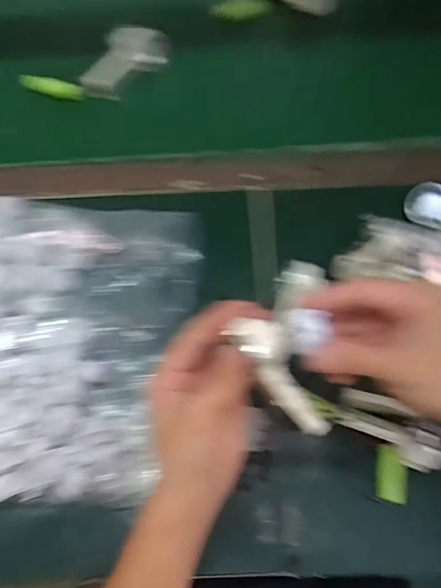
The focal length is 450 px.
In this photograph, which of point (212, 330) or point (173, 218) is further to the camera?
point (173, 218)

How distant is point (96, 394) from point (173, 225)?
0.618 feet

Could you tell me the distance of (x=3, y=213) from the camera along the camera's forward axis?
445 mm

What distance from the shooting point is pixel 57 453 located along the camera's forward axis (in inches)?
14.75

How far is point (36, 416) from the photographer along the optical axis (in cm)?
38.5

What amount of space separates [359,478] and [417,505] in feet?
0.20

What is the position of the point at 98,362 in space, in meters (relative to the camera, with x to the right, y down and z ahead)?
(-0.118, 0.070, 0.426)

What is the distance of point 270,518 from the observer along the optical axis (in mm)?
374

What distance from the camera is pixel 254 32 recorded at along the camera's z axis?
0.68 m

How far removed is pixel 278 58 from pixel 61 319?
1.541ft

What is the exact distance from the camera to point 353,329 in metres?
0.32

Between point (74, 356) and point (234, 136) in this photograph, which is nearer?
point (74, 356)

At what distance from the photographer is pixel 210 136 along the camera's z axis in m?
0.77

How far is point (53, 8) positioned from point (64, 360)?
54.0 centimetres

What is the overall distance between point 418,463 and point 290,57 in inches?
21.51

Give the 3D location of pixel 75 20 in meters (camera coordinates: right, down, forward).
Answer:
(-0.205, -0.361, 0.719)

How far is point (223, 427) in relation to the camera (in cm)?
30.7

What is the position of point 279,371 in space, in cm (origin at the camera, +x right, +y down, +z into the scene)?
(3.8, 5.5, 29.6)

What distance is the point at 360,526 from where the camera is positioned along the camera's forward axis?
1.320ft

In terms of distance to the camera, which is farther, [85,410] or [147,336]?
[147,336]

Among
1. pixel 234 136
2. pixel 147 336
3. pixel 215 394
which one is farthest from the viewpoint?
pixel 234 136

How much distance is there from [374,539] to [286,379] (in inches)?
9.29

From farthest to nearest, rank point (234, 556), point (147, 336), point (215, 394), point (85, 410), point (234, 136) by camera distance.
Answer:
point (234, 136), point (147, 336), point (85, 410), point (234, 556), point (215, 394)
